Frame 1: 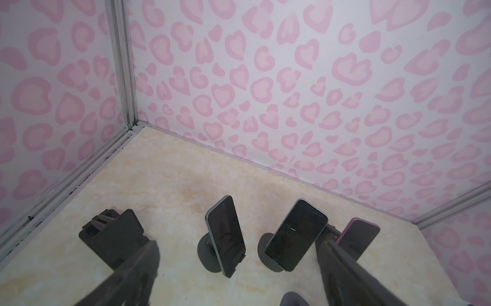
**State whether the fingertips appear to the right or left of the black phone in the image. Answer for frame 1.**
Left

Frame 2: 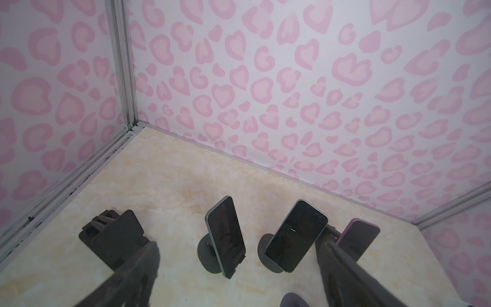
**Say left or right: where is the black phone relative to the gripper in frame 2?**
Right

